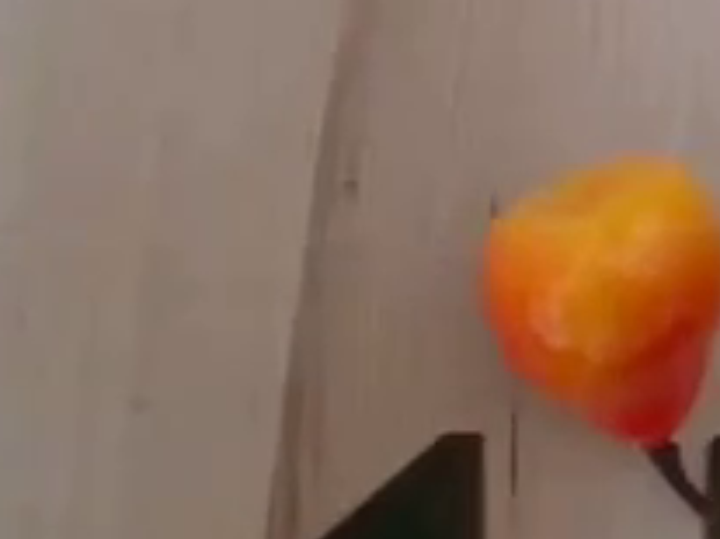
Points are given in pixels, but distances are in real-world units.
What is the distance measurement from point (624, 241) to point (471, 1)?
0.144 ft

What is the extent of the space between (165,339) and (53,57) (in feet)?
0.131

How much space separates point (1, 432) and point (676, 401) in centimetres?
8.8

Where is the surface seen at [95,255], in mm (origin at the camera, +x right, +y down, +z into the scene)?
(-34, -2, 153)

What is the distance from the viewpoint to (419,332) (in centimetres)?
14.9

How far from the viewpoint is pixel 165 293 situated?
15.2cm

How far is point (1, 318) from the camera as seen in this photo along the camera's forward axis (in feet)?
0.507

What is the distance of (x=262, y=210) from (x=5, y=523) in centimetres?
5.3

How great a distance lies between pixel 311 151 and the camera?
0.495 ft

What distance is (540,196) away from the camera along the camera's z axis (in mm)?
137

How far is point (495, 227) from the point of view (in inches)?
5.40

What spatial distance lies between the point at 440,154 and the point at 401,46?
0.015m

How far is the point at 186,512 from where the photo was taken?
15.1 centimetres

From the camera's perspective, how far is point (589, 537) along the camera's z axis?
0.476 feet

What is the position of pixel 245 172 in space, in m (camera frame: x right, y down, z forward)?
(-0.015, -0.013, 0.152)

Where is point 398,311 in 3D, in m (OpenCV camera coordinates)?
(0.005, 0.006, 0.149)

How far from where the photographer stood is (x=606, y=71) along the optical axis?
0.147 meters

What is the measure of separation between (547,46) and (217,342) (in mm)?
58
